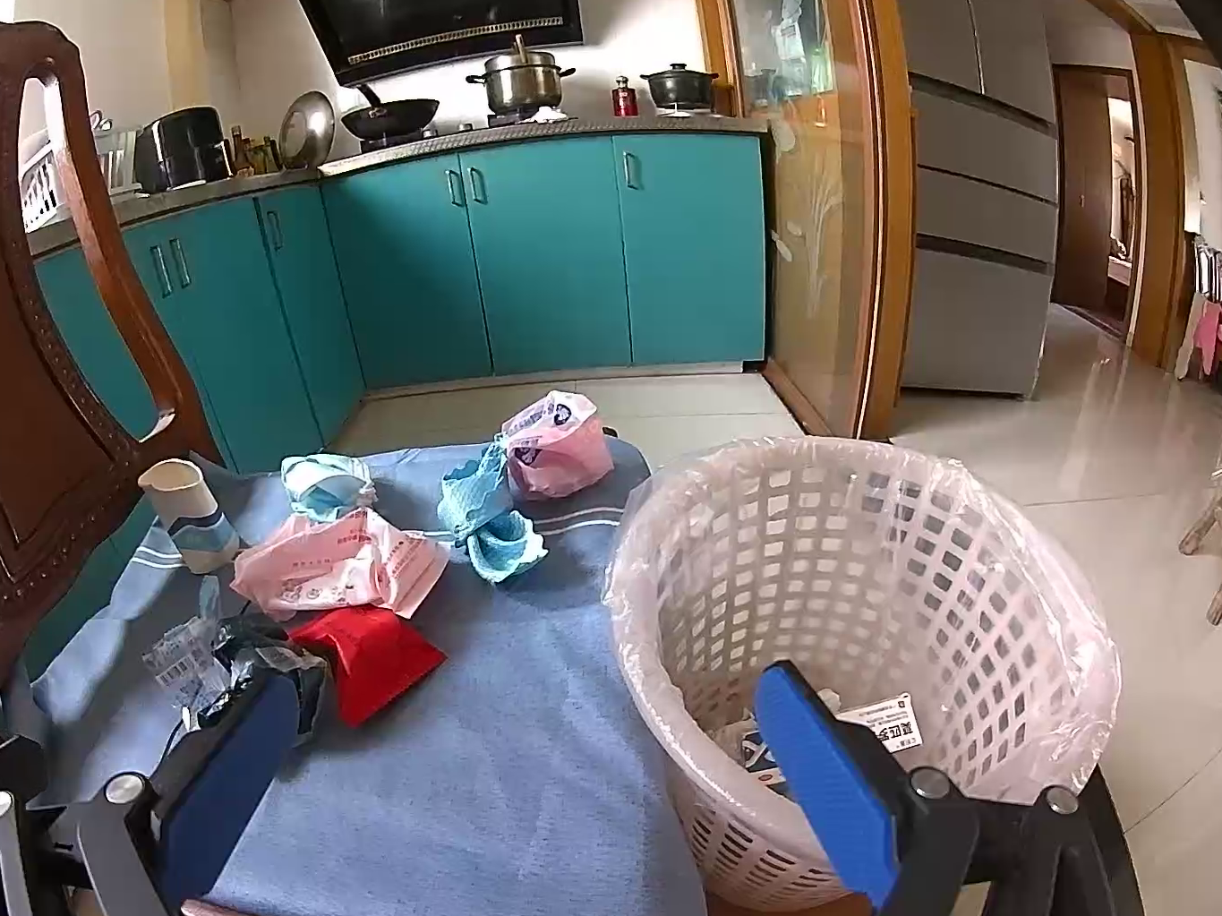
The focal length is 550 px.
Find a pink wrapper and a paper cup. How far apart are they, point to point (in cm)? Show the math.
Pink wrapper: pixel (556, 443), depth ≈ 36.4 cm
Paper cup: pixel (178, 492), depth ≈ 35.3 cm
Gap in the image plane ≈ 28.4 cm
Depth gap = 36.4 - 35.3 = 1.1 cm
Total distance = sqrt(gap in the image plane^2 + depth gap^2) = sqrt(28.4^2 + 1.1^2) = 28.4 cm
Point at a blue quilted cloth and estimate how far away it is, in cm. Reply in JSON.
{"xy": [501, 810], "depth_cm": 21.5}
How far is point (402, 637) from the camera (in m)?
0.284
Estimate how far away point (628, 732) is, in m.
0.238
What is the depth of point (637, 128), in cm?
122.7
